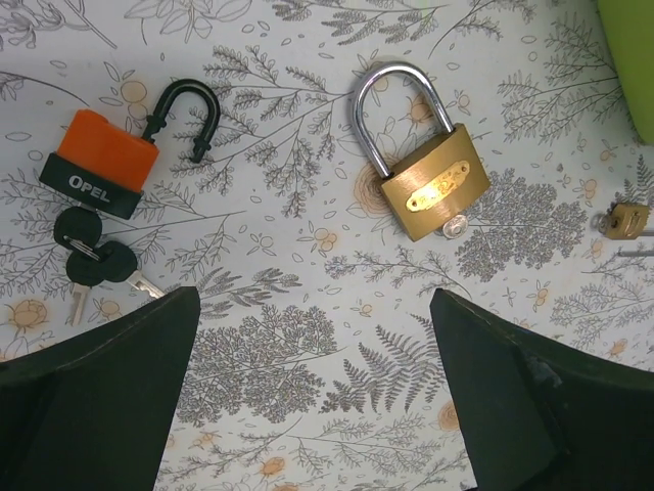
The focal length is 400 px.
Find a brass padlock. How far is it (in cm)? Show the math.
Position in the image: (439, 179)
Edge pixels: (376, 69), (453, 217)
Apparent span = sqrt((453 - 376)^2 + (217 - 69)^2) = 167 px
True span: about 10.7 cm
Depth = focal length * true span / apparent span = 400 * 10.7 / 167 = 25.6 cm
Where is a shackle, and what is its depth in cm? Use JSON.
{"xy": [395, 67], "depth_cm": 23.6}
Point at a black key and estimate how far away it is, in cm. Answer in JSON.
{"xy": [76, 224], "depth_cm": 21.1}
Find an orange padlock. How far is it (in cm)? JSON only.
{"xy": [100, 166], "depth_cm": 19.9}
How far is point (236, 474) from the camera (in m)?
0.329
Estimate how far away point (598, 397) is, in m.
0.062
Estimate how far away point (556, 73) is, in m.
0.269
